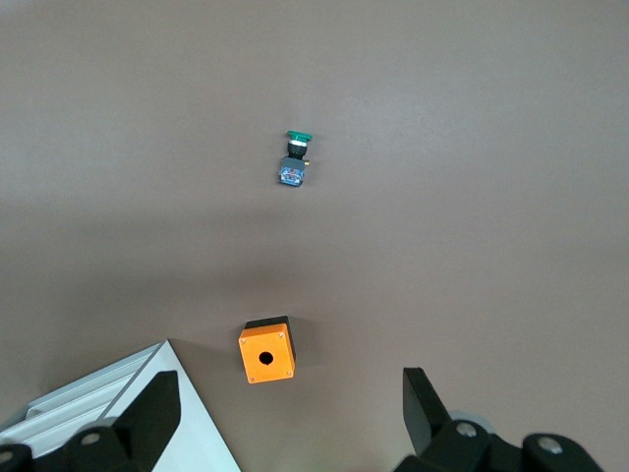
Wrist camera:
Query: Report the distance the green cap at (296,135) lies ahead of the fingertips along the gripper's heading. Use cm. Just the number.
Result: 41.3
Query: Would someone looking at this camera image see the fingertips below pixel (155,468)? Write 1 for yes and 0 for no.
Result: 0
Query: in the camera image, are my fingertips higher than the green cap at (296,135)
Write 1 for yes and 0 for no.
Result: 0
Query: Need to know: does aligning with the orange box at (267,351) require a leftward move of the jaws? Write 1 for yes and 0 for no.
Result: 1
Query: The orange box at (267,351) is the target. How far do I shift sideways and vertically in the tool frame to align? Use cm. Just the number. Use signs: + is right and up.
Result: [-6.0, -16.3]
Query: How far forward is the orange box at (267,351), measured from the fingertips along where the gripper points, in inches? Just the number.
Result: 15.9
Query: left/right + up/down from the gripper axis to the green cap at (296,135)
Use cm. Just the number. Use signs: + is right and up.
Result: [-1.5, 16.3]
